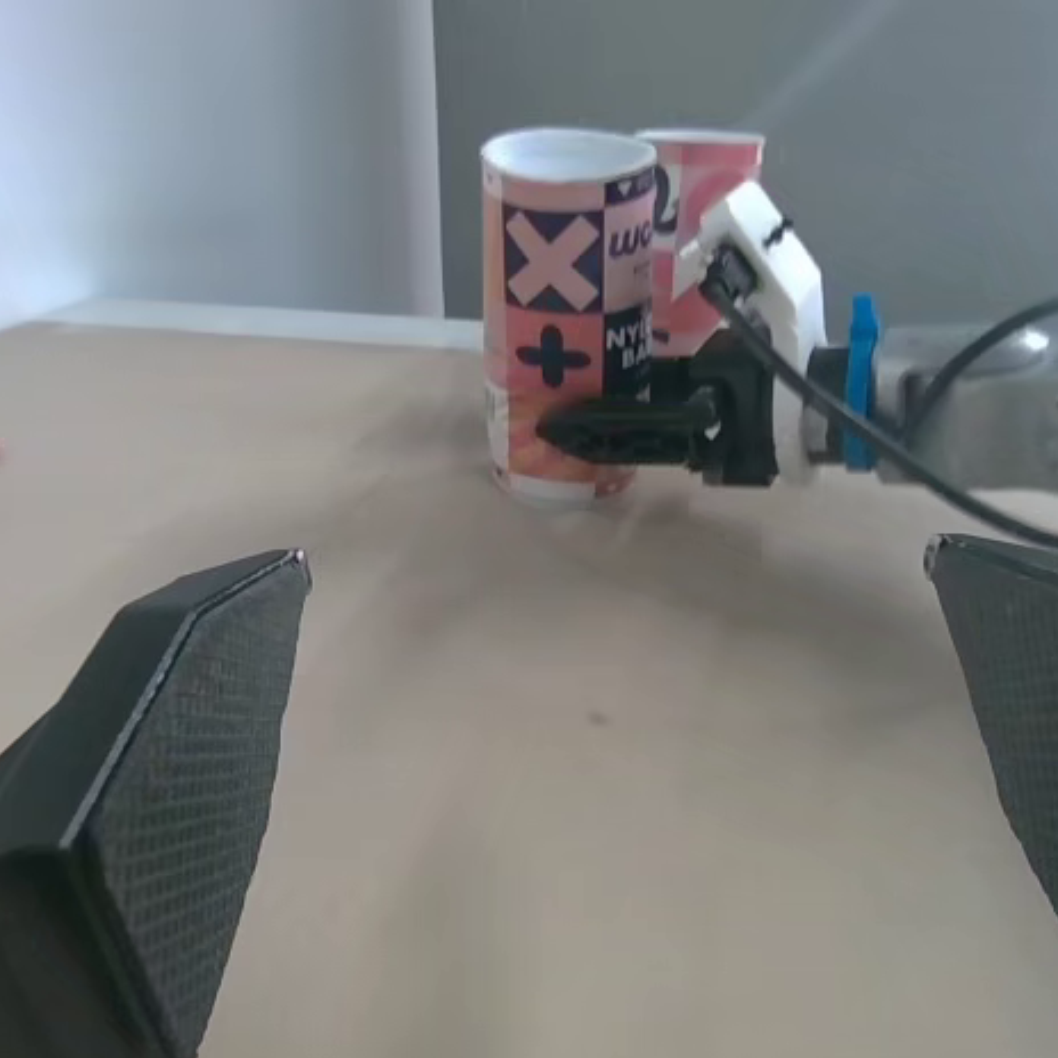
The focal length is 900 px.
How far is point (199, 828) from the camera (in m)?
0.07
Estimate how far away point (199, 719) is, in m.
0.07
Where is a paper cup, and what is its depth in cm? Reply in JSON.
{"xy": [566, 192], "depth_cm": 32.4}
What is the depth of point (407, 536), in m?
0.37
